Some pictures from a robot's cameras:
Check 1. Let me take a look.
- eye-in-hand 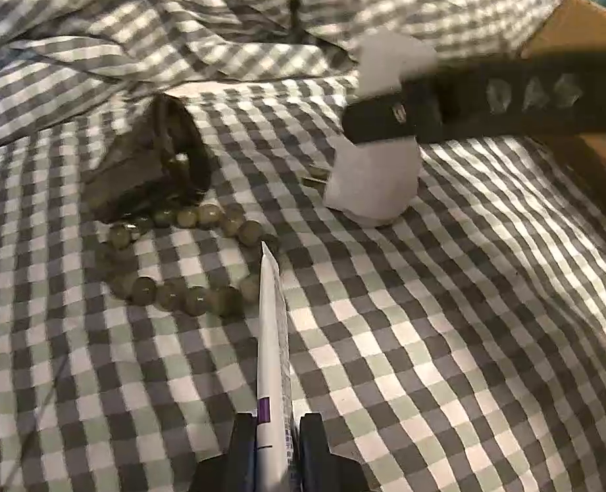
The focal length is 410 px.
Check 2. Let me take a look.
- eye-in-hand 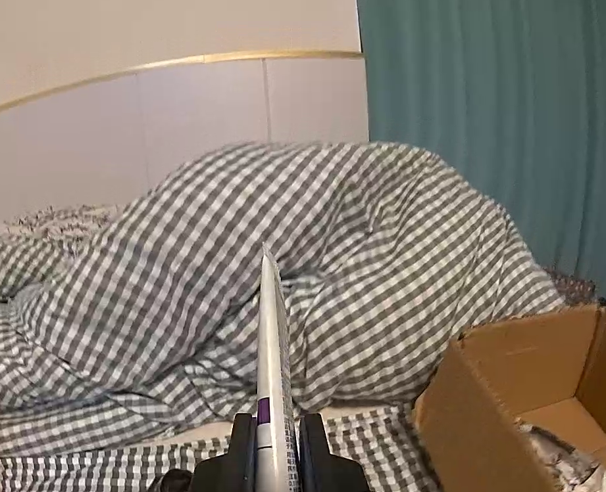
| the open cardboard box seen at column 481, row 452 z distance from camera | 28.8 centimeters. |
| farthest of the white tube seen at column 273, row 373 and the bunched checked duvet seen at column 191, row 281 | The bunched checked duvet. |
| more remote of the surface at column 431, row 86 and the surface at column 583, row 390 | The surface at column 431, row 86. |
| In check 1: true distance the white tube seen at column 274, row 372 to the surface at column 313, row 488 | 5.1 centimeters. |
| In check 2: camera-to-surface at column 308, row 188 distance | 48.9 centimeters. |
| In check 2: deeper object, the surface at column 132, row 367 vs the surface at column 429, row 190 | The surface at column 429, row 190. |
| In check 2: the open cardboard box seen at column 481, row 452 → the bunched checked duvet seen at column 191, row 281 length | 34.0 centimeters. |
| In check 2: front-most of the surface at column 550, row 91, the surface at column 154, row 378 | The surface at column 154, row 378. |
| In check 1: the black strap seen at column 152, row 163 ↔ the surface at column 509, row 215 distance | 20.5 centimeters. |
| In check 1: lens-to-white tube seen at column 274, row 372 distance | 12.3 centimeters. |
